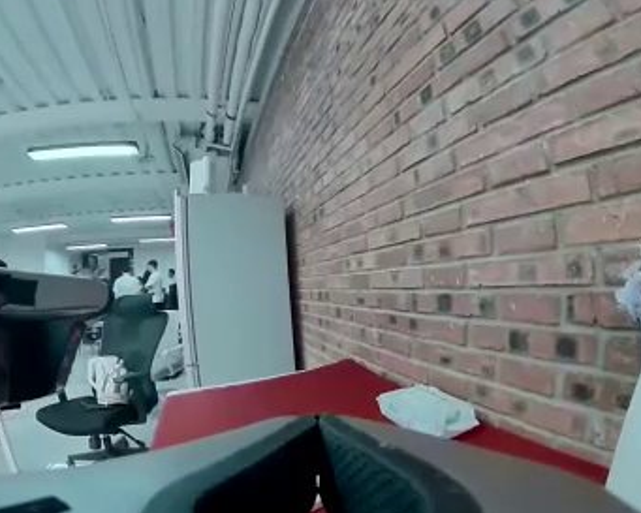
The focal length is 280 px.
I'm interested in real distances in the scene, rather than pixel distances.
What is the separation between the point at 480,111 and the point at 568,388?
49.4 cm

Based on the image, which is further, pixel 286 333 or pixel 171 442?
pixel 286 333

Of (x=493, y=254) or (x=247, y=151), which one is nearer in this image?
(x=493, y=254)

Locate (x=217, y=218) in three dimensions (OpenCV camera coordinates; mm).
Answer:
(-504, -188, 1334)

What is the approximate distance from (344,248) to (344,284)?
12.9 cm

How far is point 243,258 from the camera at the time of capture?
1366mm

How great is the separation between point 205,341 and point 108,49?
233.2 cm

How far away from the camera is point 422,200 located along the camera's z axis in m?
0.633

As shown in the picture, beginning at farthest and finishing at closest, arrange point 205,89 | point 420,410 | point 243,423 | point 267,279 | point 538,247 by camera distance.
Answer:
point 205,89, point 267,279, point 243,423, point 420,410, point 538,247

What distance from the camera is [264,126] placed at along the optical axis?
2.246 meters

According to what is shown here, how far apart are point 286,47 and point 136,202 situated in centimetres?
284.7

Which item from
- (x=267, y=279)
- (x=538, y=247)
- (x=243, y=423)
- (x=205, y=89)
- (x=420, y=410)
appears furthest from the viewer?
(x=205, y=89)

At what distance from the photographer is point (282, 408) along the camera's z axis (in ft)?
1.982

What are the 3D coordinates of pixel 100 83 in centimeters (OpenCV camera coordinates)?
(-195.0, -159.1, 195.3)

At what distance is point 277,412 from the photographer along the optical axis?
1.916ft

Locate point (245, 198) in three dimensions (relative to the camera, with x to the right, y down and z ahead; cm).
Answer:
(-38.1, -29.9, 140.3)

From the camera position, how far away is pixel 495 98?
42.9cm

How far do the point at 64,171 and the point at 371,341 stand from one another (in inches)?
167.67

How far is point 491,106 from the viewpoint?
43.9 centimetres

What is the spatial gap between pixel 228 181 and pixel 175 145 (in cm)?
88.7

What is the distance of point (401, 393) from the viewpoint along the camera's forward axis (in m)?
0.530

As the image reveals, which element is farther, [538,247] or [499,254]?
[499,254]

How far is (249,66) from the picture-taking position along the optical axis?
5.667ft
